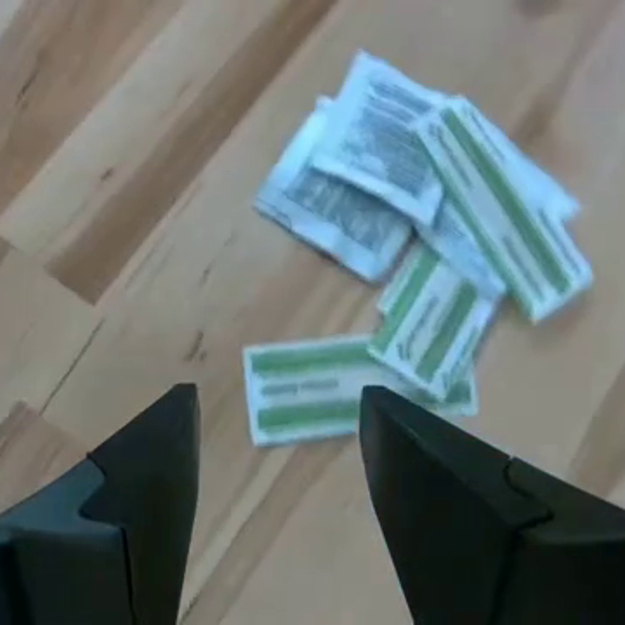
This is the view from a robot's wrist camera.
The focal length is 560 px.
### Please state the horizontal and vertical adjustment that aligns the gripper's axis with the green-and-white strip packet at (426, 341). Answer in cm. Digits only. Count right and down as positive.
[6.1, 2.5]

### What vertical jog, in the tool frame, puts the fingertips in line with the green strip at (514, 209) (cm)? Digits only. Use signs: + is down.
-2.0

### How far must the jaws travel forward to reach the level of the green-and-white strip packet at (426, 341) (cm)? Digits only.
9.9

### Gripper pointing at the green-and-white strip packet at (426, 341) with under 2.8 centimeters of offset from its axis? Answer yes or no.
no

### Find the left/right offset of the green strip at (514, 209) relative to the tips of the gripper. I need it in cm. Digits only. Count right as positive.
9.9

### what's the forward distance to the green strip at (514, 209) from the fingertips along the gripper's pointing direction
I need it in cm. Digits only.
12.4

